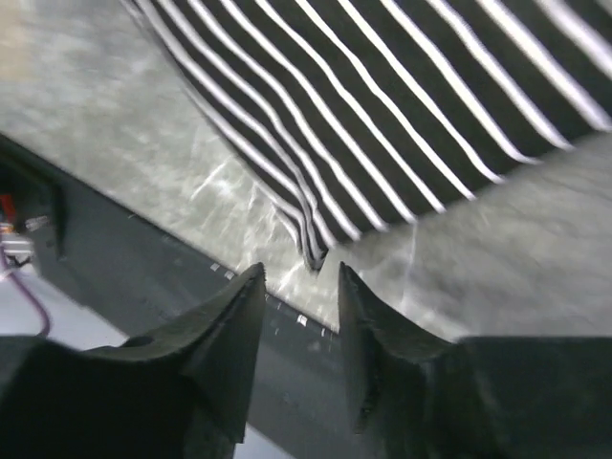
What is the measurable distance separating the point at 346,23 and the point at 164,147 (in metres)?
0.126

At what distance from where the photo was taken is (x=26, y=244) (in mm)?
343

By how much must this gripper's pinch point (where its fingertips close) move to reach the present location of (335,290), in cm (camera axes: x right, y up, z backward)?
(1.6, -1.3, -4.2)

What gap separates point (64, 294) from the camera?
1.130 ft

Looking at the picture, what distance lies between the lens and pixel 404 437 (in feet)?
0.181

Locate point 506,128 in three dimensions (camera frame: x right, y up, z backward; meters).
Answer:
(0.066, 0.034, -0.127)

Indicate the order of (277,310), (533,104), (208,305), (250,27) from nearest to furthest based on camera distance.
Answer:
(208,305)
(533,104)
(250,27)
(277,310)

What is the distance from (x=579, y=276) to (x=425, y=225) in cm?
5.7

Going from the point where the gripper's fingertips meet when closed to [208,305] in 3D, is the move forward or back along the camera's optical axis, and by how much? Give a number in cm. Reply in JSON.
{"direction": "back", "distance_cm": 4.9}

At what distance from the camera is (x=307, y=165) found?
16.8cm

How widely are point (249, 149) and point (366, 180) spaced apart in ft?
0.204

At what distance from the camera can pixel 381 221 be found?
0.162 metres

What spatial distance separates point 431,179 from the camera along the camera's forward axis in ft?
0.477

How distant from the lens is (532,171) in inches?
5.10

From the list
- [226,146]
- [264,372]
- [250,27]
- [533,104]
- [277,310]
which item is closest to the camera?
[533,104]

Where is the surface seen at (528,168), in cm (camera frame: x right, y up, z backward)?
(7.5, 2.0, -13.0)

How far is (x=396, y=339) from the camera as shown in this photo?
0.076 meters

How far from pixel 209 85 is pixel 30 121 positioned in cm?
18.5

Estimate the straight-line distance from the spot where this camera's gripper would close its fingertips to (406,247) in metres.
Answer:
0.049

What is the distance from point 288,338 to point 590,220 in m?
0.158

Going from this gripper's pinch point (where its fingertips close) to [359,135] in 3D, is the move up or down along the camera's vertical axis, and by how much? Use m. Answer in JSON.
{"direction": "up", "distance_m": 0.056}

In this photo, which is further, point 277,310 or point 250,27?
point 277,310

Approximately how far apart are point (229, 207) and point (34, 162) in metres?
0.192

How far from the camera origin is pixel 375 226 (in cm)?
16.4

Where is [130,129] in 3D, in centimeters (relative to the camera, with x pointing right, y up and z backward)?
(-10.9, 5.8, -22.2)

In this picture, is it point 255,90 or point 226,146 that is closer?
point 255,90
